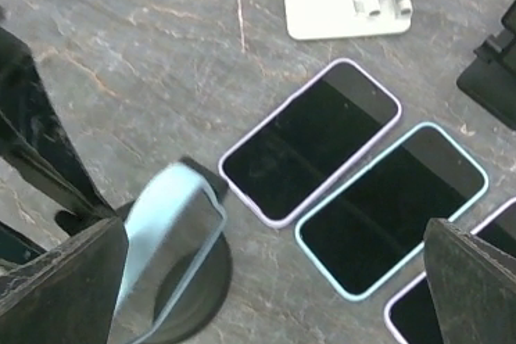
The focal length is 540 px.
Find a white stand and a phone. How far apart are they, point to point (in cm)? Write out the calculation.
White stand: at (364, 2), depth ~ 44.7 cm
Phone: at (328, 125), depth ~ 44.3 cm
Gap in the image plane ~ 10.7 cm
Depth gap = 44.7 - 44.3 = 0.4 cm
Straight-line distance = sqrt(gap in the image plane**2 + depth gap**2) = sqrt(10.7**2 + 0.4**2) = 10.7 cm
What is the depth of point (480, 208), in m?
0.428
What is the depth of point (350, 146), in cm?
43.6
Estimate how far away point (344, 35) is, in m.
0.478
